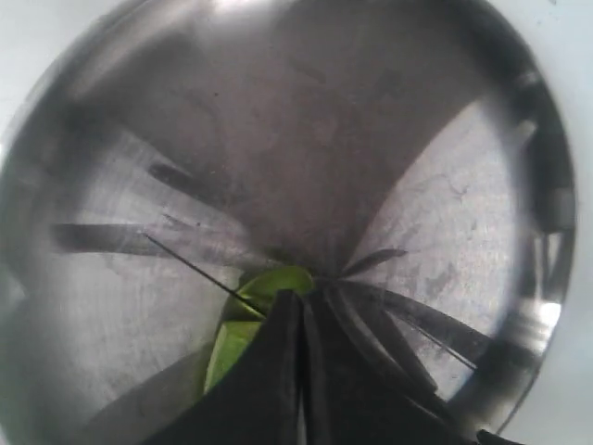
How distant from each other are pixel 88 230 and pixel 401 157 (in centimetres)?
12.7

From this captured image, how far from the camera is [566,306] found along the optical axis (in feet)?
0.85

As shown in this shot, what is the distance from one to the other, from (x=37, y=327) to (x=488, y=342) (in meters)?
0.20

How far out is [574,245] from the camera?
0.823ft

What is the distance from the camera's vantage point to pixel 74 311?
0.512 ft

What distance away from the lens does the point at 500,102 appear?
20.8 cm

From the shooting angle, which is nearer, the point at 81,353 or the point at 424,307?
the point at 81,353

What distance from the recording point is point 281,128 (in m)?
0.18

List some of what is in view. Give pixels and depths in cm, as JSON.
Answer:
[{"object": "green vegetable", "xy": [237, 341], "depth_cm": 17.3}]

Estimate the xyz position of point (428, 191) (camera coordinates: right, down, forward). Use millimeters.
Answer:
(61, -5, 208)

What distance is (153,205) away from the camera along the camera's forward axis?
0.16 metres

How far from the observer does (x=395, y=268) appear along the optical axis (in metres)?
0.21

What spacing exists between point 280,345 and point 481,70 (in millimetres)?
164

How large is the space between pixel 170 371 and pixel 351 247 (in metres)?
0.09

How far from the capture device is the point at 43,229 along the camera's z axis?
14.7cm

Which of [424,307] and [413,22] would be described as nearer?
[413,22]

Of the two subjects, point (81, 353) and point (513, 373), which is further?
point (513, 373)

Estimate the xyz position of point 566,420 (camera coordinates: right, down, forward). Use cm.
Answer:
(16.4, 13.2, 27.8)
